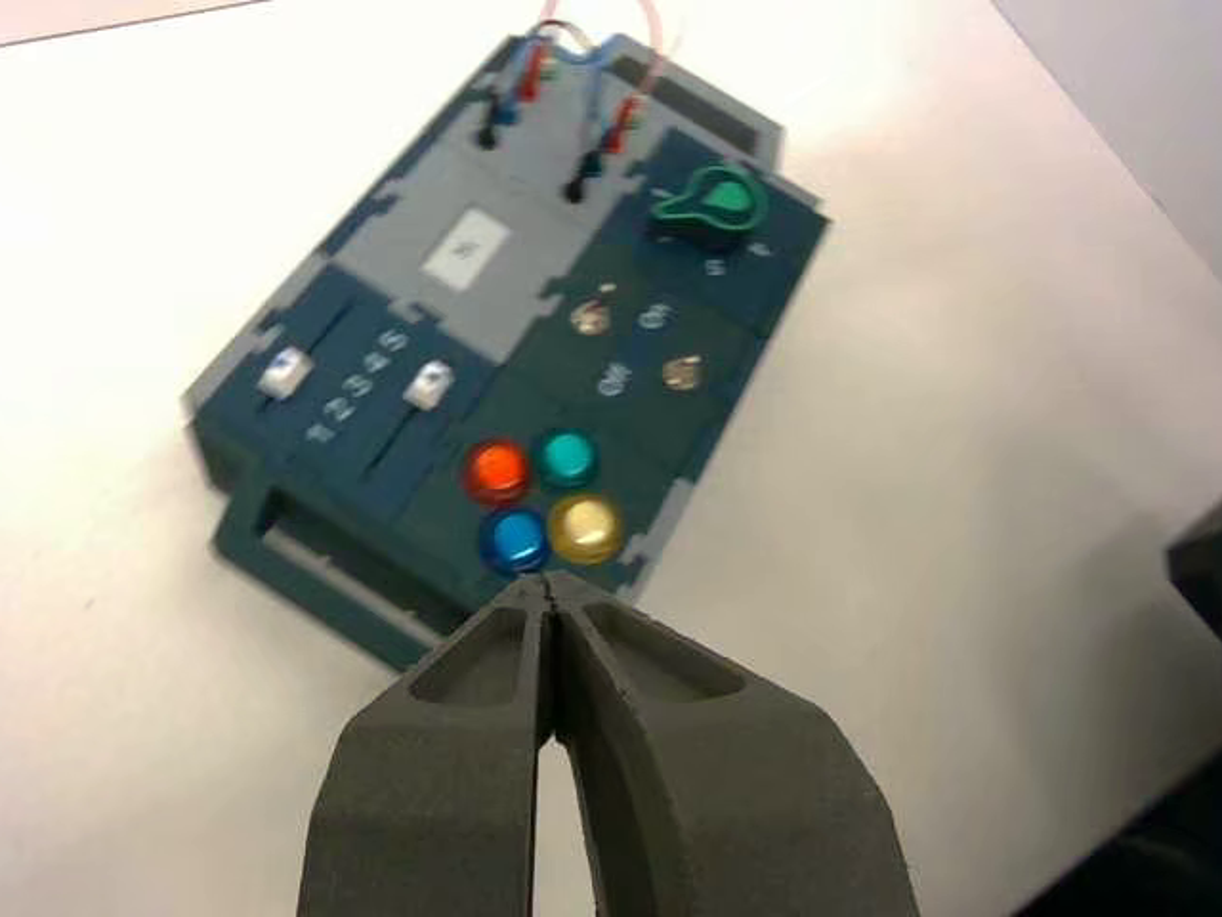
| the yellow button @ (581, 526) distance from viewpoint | 37.0 centimetres. |
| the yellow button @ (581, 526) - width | 3.1 centimetres. |
